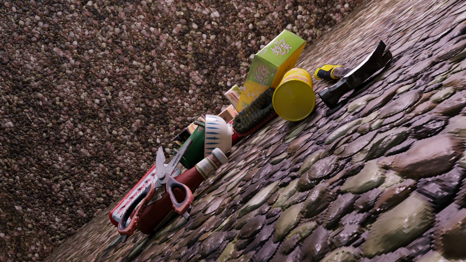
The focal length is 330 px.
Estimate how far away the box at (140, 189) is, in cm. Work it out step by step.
Opposite edges: (111, 222), (177, 167)
True size across the line of sight ≈ 22.9 cm
Size in pixels = √((177 − 111)² + (222 − 167)²) = 86 px
Depth = focal length × true size ÷ size in pixels = 330 × 22.9 ÷ 86 = 87.9 cm
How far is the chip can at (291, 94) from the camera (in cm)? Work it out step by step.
Opposite edges: (293, 68), (293, 121)
True size across the line of sight ≈ 10.4 cm
Size in pixels = 121 − 68 = 53 px
Depth = focal length × true size ÷ size in pixels = 330 × 10.4 ÷ 53 = 64.8 cm
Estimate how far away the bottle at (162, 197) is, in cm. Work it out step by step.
Opposite edges: (129, 220), (225, 155)
True size across the line of sight ≈ 21.9 cm
Size in pixels = √((225 − 129)² + (220 − 155)²) = 116 px
Depth = focal length × true size ÷ size in pixels = 330 × 21.9 ÷ 116 = 62.3 cm
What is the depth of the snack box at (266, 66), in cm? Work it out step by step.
Opposite edges: (299, 36), (236, 109)
True size across the line of sight ≈ 25.9 cm
Size in pixels = √((299 − 236)² + (109 − 36)²) = 96 px
Depth = focal length × true size ÷ size in pixels = 330 × 25.9 ÷ 96 = 89.0 cm
